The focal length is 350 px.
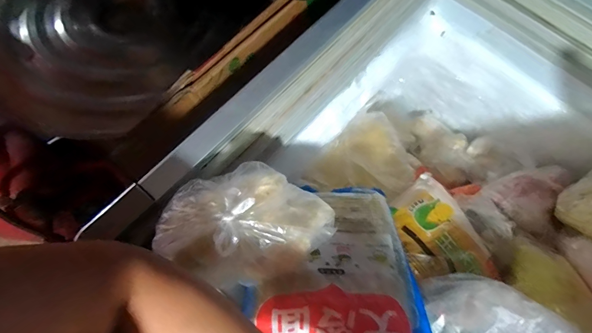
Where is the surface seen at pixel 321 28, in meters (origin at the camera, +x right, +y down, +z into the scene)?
(0.040, -0.214, 0.538)

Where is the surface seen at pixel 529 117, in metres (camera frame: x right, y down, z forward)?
(0.478, -0.100, 0.712)

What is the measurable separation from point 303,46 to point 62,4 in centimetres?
76.5

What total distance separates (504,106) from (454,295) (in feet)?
1.57

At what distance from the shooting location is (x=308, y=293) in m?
0.42

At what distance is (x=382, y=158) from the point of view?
72.1 centimetres

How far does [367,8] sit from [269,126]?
10.11 inches

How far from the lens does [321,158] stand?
0.64 meters

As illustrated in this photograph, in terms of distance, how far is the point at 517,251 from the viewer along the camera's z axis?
0.60 m

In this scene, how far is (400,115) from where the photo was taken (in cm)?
105.1

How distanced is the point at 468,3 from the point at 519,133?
0.31 metres

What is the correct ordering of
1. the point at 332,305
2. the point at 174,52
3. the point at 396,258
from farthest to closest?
1. the point at 174,52
2. the point at 396,258
3. the point at 332,305

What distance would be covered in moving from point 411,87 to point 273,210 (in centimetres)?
70.3

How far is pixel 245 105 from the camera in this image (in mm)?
479

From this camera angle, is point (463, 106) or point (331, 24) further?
point (463, 106)

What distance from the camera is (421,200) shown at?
0.59m

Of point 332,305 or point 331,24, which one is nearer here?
point 332,305

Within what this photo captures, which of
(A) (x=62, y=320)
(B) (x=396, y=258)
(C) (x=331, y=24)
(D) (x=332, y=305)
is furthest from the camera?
(C) (x=331, y=24)

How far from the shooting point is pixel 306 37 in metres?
0.53

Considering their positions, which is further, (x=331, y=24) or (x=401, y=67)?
(x=401, y=67)

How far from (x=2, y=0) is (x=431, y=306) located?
1.35 m

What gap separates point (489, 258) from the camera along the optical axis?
0.57 metres

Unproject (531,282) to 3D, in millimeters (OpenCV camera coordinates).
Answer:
(375, 185, 553)
